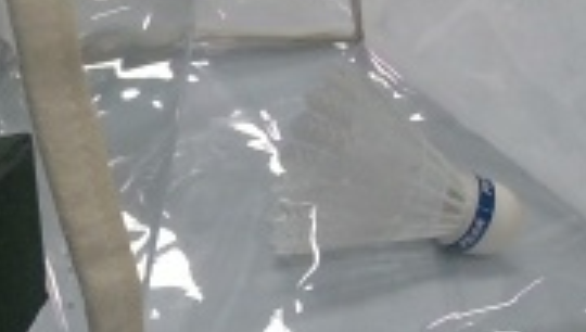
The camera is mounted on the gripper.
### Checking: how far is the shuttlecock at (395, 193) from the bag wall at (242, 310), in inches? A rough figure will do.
3 inches

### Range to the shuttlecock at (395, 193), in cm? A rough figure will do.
28 centimeters

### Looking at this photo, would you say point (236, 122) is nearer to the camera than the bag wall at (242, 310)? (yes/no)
no

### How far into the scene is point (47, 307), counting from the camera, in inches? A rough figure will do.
8 inches

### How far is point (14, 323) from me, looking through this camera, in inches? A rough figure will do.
4 inches

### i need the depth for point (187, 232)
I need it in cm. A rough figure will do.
24 centimeters

